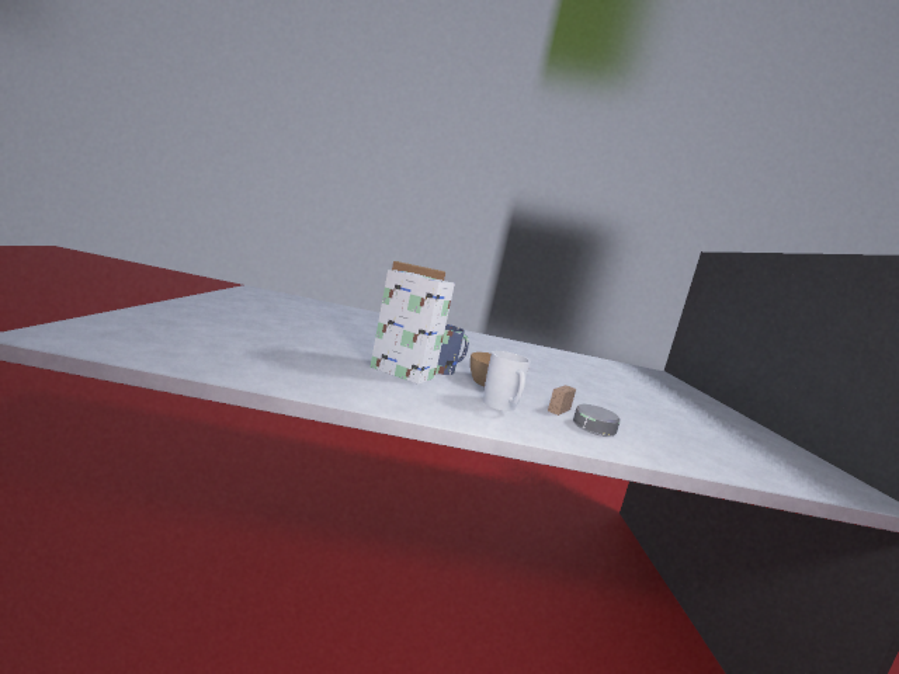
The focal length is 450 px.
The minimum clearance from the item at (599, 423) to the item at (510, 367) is 11.2 cm.
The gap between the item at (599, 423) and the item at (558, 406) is 2.8 cm.
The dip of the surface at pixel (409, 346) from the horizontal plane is 90°.
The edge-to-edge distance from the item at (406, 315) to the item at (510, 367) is 12.3 cm.
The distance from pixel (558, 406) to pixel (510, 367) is 14.9 cm.
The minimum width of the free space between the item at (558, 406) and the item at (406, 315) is 25.1 cm.
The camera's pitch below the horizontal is 11°.
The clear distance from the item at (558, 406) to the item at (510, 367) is 6.8 cm.
